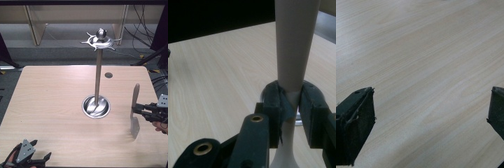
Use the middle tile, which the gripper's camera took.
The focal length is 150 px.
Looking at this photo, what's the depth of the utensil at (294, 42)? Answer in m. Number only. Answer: 0.067
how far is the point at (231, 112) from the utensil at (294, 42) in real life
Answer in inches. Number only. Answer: 11.2
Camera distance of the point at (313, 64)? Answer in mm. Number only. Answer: 437
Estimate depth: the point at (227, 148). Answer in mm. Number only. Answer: 67
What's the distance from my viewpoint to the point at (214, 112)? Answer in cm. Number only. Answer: 33.9
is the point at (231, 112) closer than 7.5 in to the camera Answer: No.
